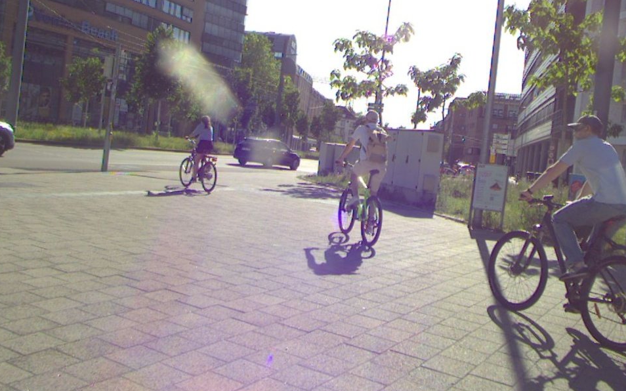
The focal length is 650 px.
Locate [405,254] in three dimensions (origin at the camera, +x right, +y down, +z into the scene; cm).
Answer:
(125, 76, 868)

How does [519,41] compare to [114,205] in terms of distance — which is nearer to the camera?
[114,205]

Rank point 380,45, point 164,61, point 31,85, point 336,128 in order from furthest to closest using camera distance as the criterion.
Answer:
point 31,85
point 336,128
point 164,61
point 380,45

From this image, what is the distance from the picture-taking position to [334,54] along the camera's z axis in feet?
77.6

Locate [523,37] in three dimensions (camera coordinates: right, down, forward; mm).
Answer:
(4890, -3517, 14612)

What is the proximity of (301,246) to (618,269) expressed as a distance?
4178 millimetres

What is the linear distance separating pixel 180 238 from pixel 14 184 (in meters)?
6.31

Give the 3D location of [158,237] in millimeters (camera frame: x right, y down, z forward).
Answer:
(-1887, 491, 8100)

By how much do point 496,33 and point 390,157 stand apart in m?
5.23

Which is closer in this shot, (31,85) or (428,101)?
(428,101)

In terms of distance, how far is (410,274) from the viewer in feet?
24.0

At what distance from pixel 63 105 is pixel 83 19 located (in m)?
10.4

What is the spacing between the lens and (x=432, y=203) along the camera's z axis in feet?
53.9

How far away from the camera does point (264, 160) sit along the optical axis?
32325mm

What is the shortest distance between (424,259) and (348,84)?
16.6 metres

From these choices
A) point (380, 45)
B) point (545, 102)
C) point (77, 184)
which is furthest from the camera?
point (545, 102)

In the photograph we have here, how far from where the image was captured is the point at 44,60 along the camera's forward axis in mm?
75271

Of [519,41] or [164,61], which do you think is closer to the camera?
[519,41]

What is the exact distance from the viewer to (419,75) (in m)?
32.6

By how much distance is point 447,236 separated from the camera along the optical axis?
11128mm

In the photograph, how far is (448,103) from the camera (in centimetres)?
3215

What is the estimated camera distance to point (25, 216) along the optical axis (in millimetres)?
8811

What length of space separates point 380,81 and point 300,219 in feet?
45.3
